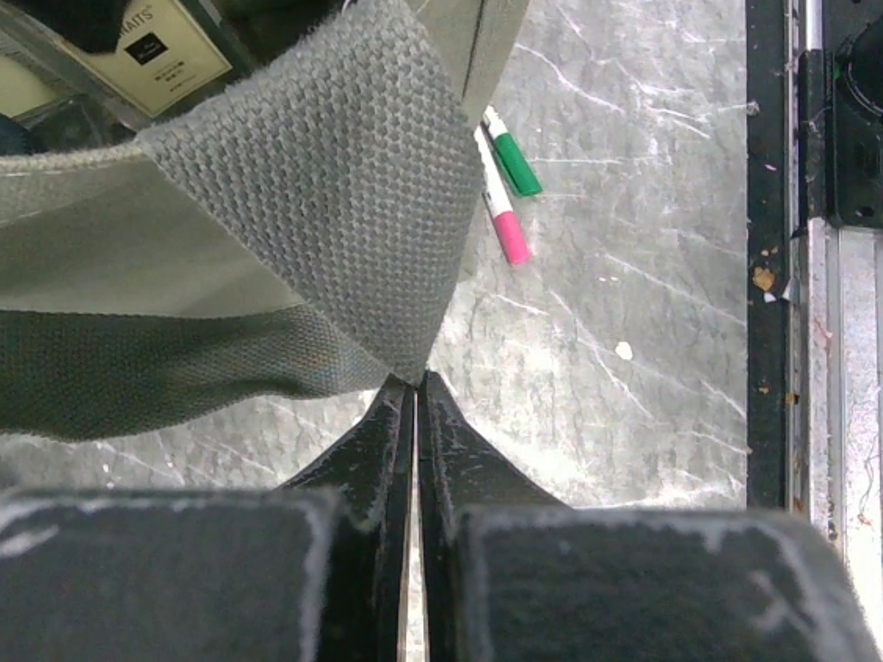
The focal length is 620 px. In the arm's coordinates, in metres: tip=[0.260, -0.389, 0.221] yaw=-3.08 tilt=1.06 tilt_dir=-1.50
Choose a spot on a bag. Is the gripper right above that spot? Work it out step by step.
Bag: at (265, 245)
Where the gripper would land: (434, 409)
Error right in the picture ≈ -0.027 m
Error up in the picture ≈ 0.020 m
Picture right, in the arm's axes = (cos(yaw), sin(yaw)) = (cos(-3.08), sin(-3.08)) = (-0.998, -0.062)
Picture up, in the arm's axes = (-sin(yaw), cos(yaw)) = (0.062, -0.998)
Move = error right * picture right + error up * picture up = -0.027 * (-0.998, -0.062) + 0.020 * (0.062, -0.998) = (0.028, -0.018) m
Target = tip + move = (0.260, -0.389) + (0.028, -0.018) = (0.288, -0.407) m
Length of the move = sqrt(0.028^2 + (-0.018)^2) = 0.033 m
Lined up (within 0.02 m)? 0.033 >= 0.02, so no
